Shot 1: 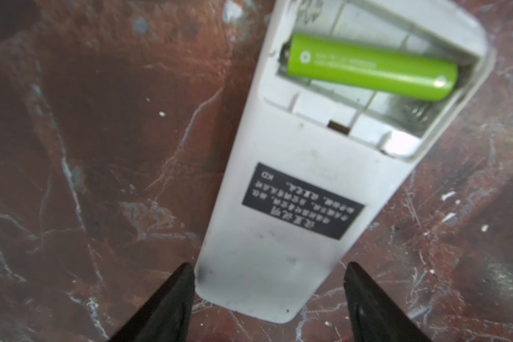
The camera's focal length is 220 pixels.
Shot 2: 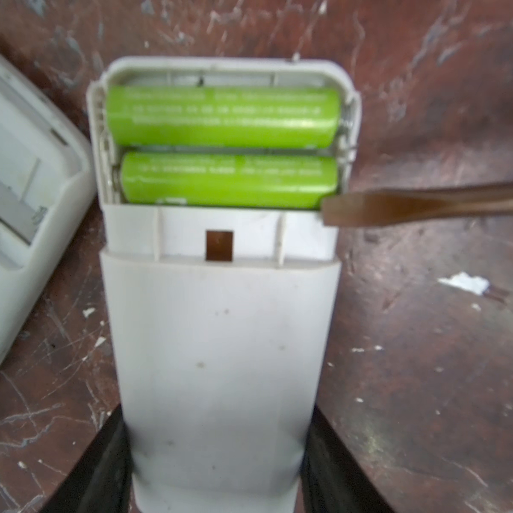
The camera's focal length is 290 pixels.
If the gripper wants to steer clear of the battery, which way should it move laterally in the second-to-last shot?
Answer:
Left.
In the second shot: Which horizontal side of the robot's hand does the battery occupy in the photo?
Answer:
Left.
